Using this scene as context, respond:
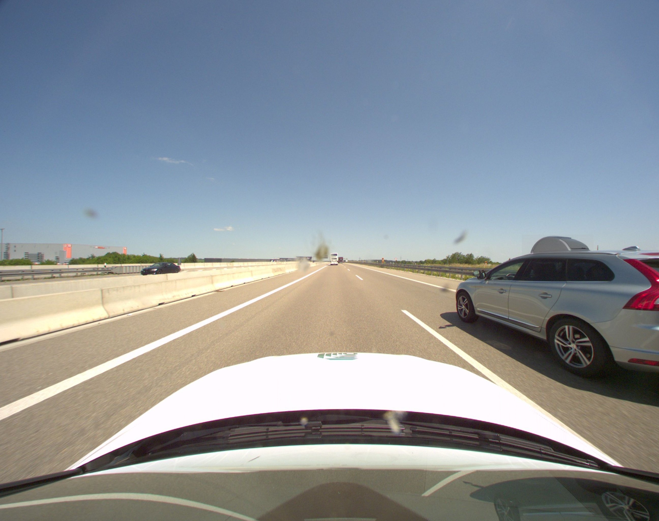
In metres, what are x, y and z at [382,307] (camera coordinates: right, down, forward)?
(1.57, 1.54, 7.98)

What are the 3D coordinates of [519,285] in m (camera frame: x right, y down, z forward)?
(3.27, 0.46, 4.35)

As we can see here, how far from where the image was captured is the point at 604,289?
3.03m

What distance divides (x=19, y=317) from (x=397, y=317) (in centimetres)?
818

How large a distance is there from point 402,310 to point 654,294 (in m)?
5.21

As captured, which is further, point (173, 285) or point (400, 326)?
point (173, 285)

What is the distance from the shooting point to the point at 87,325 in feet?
19.9

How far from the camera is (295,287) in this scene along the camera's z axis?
46.9 feet

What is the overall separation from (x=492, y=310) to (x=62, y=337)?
8.80 metres

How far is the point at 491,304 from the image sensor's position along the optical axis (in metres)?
5.03

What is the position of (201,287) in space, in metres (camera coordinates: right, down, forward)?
(-6.29, 1.35, 11.70)

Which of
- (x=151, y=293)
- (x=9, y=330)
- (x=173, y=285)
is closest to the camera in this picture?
(x=9, y=330)

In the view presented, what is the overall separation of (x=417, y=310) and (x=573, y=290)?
13.9ft

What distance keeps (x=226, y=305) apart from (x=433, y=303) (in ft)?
23.6

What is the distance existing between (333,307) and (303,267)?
1578 inches

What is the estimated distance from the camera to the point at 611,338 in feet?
9.17

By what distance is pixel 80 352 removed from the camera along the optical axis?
4.26 metres

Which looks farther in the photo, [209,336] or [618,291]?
[209,336]

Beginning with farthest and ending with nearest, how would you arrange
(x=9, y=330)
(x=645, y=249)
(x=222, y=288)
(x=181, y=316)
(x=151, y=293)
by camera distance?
(x=222, y=288)
(x=151, y=293)
(x=181, y=316)
(x=9, y=330)
(x=645, y=249)

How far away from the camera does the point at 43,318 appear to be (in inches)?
211

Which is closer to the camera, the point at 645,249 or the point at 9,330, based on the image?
the point at 645,249

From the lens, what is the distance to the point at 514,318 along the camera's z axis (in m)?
4.37

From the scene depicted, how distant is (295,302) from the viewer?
9.08 m
